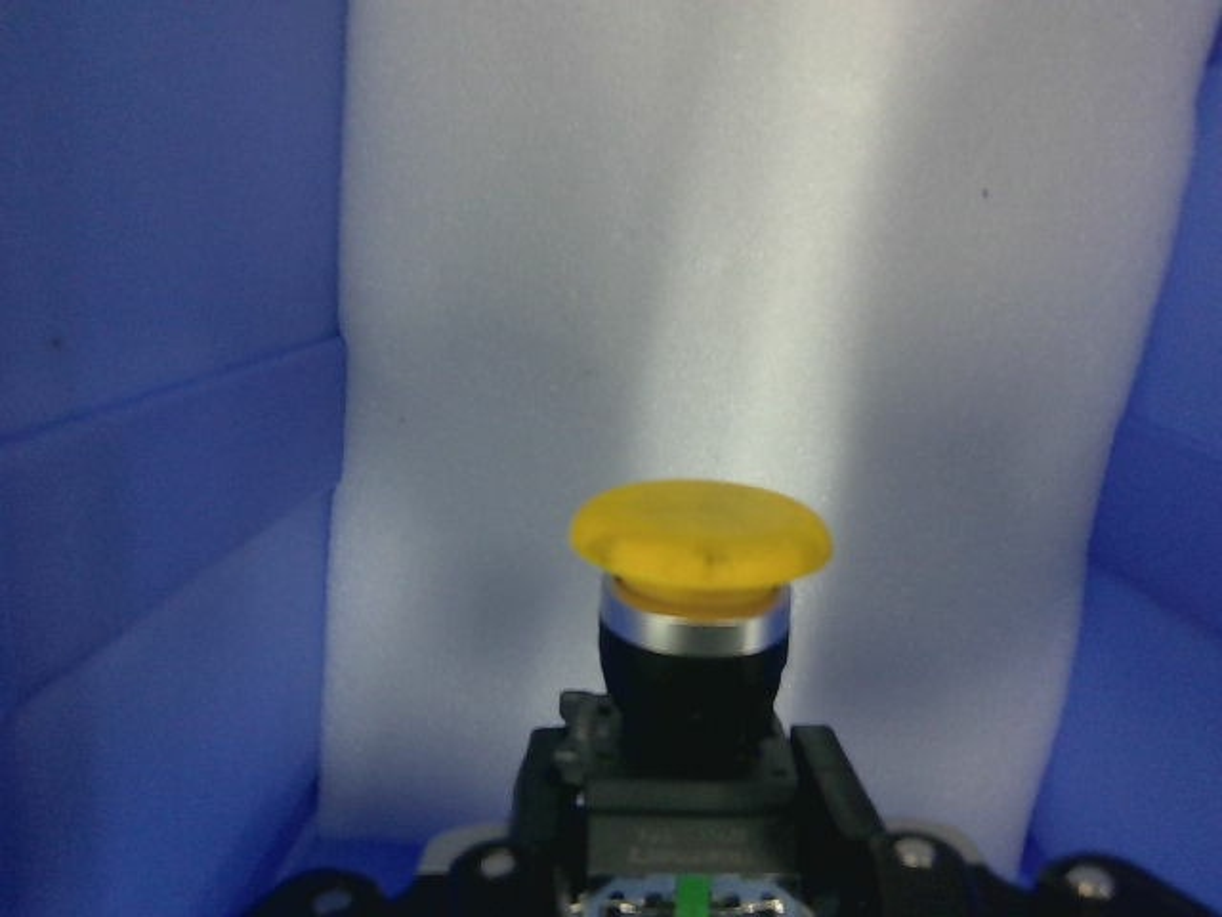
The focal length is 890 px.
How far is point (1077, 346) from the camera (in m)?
0.201
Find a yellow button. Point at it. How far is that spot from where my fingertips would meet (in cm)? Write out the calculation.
Where the fingertips would meet: pixel (680, 778), depth ≈ 16.0 cm
Yellow button: pixel (711, 545), depth ≈ 13.9 cm
Forward = object depth - fingertip depth = 13.9 - 16.0 = -2.1 cm
Right of the fingertips ≈ 0.3 cm
Down from the fingertips ≈ -4.4 cm
Distance = √(forward² + right² + down²) = √((-2.1)² + 0.3² + (-4.4)²) = 4.9 cm
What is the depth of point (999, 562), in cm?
21.4
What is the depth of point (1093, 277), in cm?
19.8
